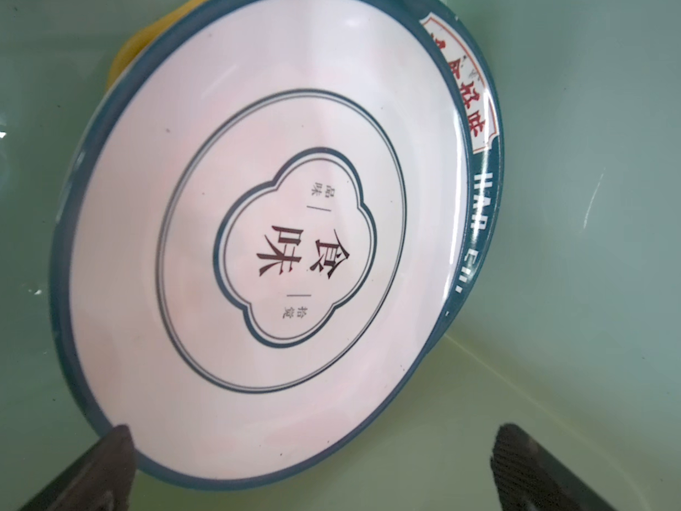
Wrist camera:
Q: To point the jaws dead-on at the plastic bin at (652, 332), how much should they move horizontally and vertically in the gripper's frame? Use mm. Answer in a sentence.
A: Move the gripper 157 millimeters to the right and 28 millimeters down.
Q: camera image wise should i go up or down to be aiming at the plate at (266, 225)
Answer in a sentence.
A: The gripper should go up.
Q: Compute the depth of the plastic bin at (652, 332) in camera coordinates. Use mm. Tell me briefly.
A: Somewhere near 171 millimeters.
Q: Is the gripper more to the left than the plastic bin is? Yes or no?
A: yes
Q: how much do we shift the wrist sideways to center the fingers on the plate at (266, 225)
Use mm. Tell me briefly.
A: Looks like 17 millimeters to the left.
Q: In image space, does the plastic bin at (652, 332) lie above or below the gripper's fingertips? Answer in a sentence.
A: In the camera image, the plastic bin at (652, 332) is above the gripper's fingertips.
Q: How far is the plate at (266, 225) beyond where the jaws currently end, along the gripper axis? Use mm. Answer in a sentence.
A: I'd say 62 millimeters.
